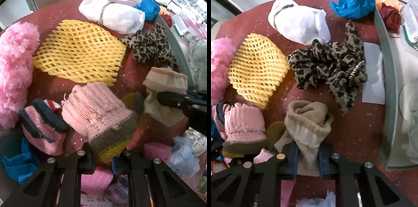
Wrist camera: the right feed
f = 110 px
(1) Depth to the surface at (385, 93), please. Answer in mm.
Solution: 114 millimeters.
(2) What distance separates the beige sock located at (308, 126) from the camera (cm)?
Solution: 9.2 centimeters.
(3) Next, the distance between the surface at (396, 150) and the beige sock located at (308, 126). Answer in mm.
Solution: 117 millimeters.
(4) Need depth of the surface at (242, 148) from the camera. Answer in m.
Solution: 0.098 meters.
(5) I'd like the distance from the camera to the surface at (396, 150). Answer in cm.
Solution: 10.1 centimeters.
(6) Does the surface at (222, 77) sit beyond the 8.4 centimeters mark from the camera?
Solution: Yes.
